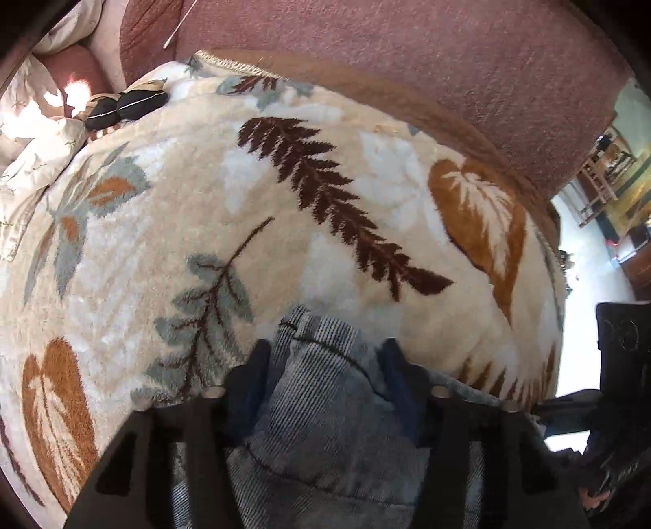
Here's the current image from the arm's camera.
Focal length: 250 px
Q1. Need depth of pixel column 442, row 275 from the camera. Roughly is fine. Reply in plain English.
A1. It's 0.14 meters away.

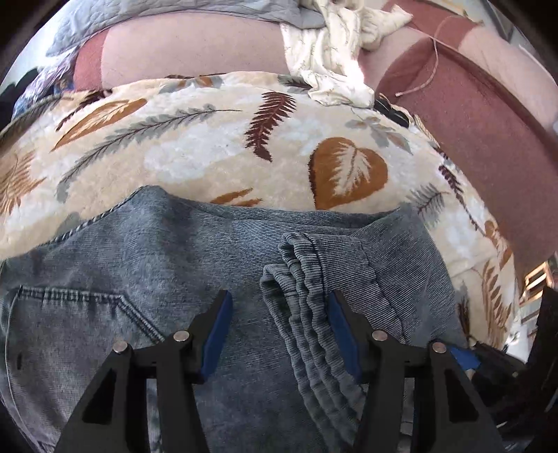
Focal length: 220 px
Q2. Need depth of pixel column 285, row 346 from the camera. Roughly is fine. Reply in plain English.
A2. It's 0.11 meters away.

